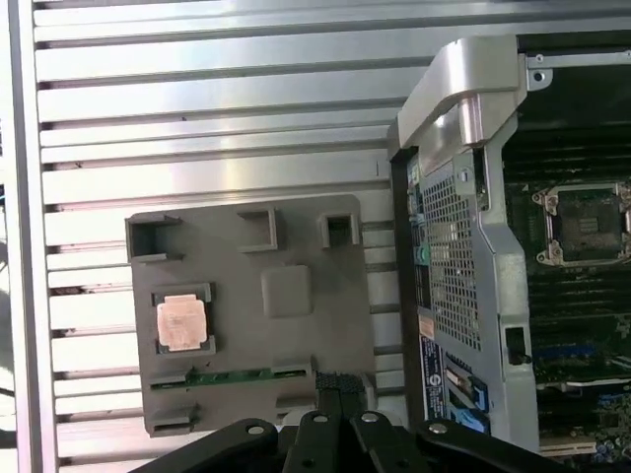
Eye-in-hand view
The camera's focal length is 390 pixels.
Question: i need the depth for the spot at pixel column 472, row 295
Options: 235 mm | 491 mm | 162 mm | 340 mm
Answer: 235 mm

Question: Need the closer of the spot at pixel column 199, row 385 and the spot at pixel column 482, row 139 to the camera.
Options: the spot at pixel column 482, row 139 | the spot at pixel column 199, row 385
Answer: the spot at pixel column 482, row 139

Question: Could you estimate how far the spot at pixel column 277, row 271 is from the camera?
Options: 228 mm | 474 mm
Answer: 228 mm

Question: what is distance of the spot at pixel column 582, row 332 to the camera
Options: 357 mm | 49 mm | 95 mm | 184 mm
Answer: 357 mm

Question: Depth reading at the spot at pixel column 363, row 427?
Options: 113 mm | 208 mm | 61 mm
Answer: 113 mm

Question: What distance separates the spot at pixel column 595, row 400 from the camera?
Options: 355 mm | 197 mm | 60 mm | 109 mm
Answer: 355 mm

